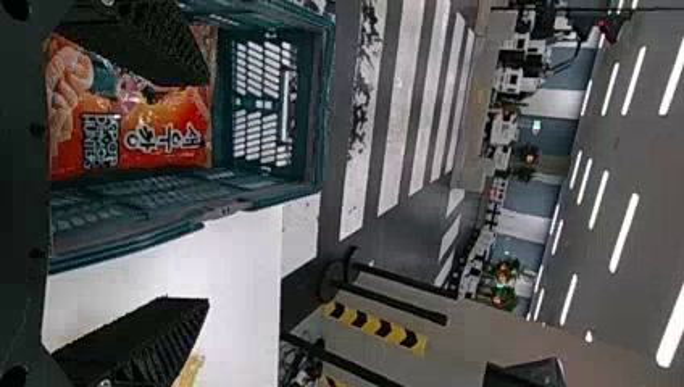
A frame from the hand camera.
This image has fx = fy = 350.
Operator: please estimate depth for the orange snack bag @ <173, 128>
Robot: It's roughly 0.37m from the lens.
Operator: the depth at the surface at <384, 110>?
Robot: Depth: 2.94m.
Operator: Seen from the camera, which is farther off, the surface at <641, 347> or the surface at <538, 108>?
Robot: The surface at <538, 108> is further.
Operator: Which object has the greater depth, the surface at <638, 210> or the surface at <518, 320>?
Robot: The surface at <638, 210> is further away.
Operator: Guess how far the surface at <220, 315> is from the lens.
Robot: Around 0.56m.
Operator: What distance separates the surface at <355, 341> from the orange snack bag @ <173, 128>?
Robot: Close to 2.52m.
